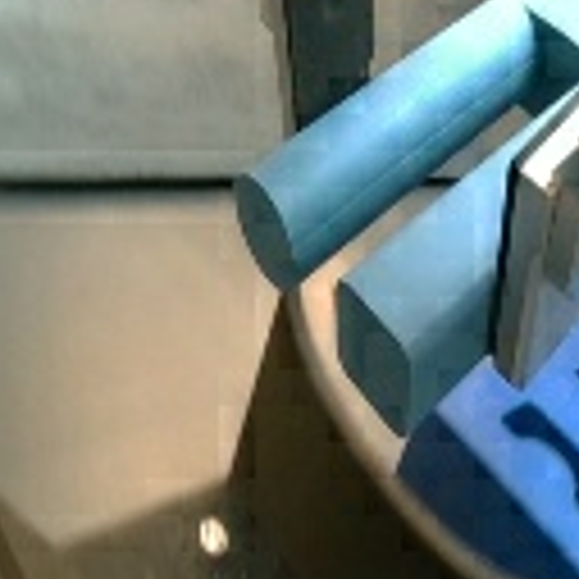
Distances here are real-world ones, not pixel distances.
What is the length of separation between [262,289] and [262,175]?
0.257m

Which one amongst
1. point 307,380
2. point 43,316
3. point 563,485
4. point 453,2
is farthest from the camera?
point 453,2

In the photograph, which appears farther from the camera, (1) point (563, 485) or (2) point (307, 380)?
(1) point (563, 485)

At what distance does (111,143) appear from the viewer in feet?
1.323

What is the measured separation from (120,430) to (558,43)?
0.199 meters

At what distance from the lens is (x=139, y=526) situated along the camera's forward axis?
247 millimetres

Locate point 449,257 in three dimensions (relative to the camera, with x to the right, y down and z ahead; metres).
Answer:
(0.029, -0.004, 0.126)

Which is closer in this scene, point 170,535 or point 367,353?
point 367,353

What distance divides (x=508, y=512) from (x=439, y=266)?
0.159 m

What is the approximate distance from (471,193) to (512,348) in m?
0.029

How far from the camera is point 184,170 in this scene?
432 mm

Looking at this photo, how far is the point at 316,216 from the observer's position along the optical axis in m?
0.137

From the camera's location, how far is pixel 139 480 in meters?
0.271

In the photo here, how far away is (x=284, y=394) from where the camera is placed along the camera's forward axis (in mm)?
251

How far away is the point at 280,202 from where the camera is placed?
13.4cm

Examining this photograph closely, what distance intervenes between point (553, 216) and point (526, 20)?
0.070m

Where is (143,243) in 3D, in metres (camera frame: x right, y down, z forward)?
(-0.074, -0.017, 0.382)

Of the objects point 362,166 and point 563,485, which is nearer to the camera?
point 362,166

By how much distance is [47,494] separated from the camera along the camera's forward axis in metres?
0.253

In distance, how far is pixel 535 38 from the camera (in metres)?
0.161

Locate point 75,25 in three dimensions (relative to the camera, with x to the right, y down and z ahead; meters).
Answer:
(-0.111, -0.103, 0.401)

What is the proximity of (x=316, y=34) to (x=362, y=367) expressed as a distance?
0.053 metres

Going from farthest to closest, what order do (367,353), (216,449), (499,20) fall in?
(216,449) > (499,20) > (367,353)
